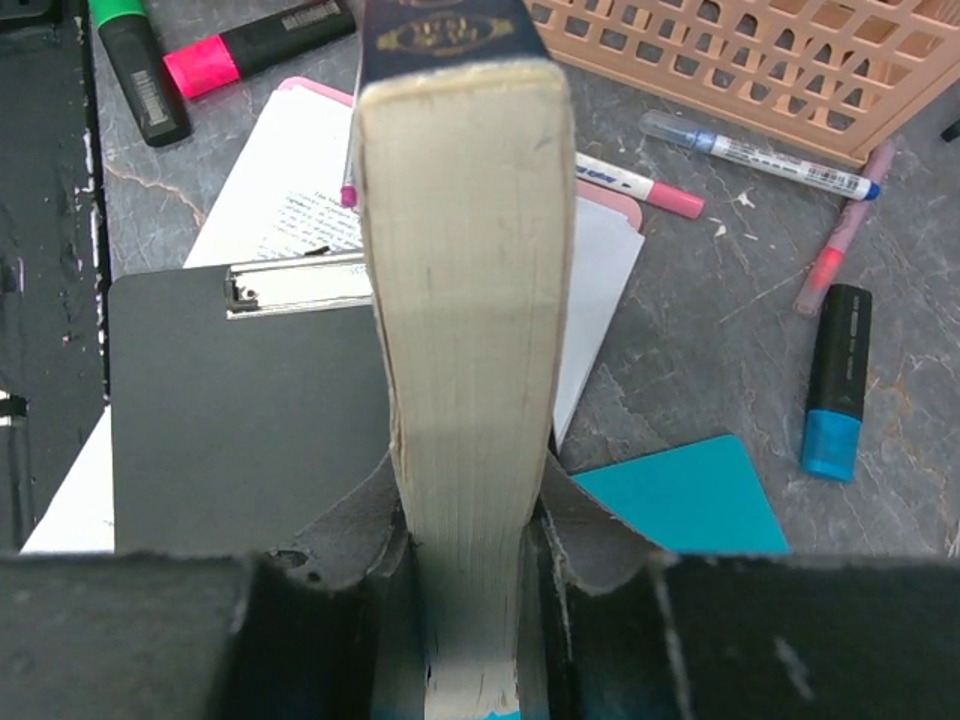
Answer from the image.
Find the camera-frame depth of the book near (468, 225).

54 millimeters

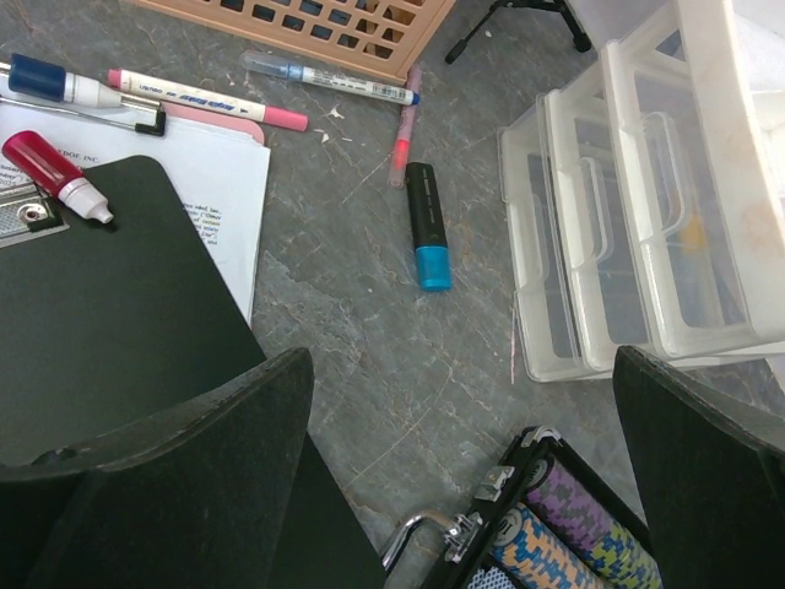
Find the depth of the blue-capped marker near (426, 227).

411 millimeters

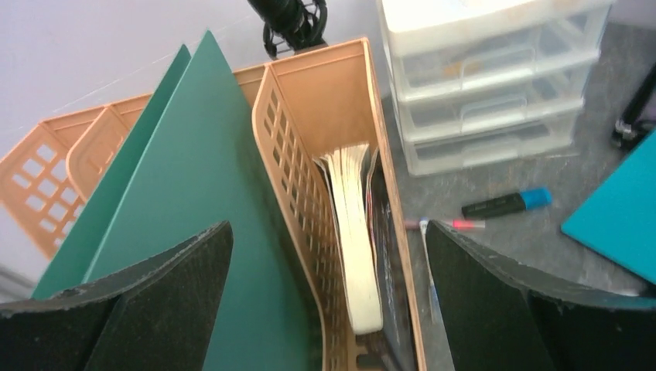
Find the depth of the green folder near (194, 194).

181 millimeters

